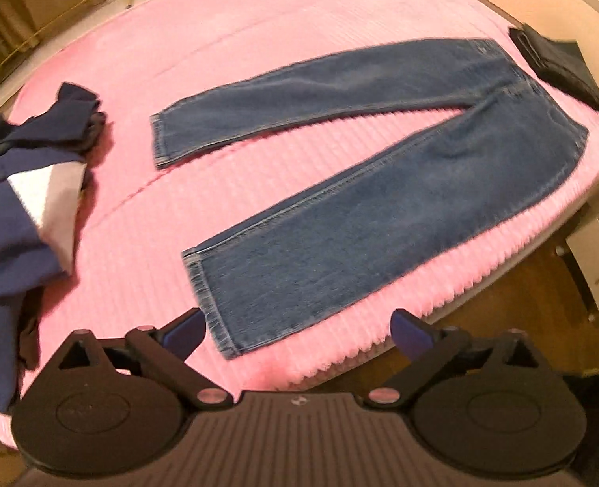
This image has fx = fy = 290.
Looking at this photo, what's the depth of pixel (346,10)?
60.8 centimetres.

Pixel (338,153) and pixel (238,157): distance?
14.8 centimetres.

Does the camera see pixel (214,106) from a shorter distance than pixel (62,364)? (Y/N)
N.

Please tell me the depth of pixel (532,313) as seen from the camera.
78.5 centimetres.

